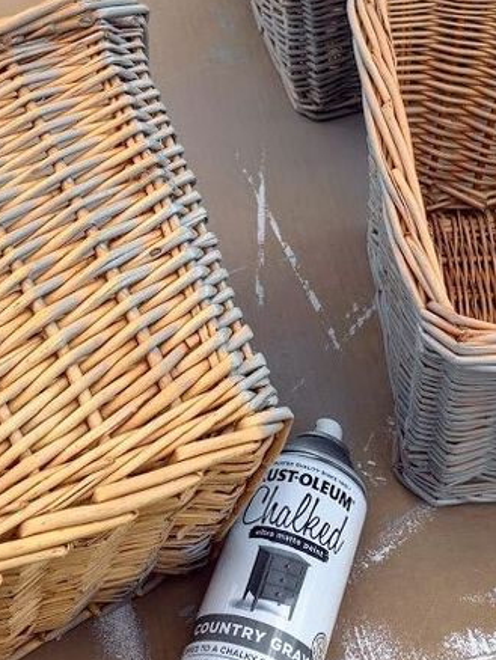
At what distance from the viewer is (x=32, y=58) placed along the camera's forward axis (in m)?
0.72

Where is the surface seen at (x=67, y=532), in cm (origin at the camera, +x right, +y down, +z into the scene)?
(-9, 11, 55)

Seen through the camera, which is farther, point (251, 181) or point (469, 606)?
point (251, 181)

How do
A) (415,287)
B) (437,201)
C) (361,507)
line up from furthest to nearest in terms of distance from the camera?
1. (437,201)
2. (361,507)
3. (415,287)

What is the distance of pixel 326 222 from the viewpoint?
1027mm

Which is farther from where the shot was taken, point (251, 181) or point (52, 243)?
point (251, 181)

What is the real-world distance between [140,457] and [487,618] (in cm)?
38

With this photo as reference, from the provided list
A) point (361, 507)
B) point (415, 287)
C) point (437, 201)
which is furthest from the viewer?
point (437, 201)

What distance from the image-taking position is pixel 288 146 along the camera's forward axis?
42.4 inches

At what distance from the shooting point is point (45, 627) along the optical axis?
75 centimetres

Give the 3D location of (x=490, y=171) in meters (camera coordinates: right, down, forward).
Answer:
(0.22, -0.15, 0.96)

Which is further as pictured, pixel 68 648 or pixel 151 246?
pixel 68 648

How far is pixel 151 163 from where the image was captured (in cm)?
69

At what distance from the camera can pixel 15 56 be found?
0.71 metres

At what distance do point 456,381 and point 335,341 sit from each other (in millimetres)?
318

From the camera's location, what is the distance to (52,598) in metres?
0.68

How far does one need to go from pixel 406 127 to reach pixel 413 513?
338 mm

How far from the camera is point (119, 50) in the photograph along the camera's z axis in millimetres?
733

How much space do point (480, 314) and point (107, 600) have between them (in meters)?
0.39

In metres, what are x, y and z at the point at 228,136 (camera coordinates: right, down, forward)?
(-0.02, -0.20, 1.08)

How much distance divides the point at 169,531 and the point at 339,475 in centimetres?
13

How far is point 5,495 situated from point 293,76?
0.62 meters

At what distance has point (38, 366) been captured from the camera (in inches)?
23.7
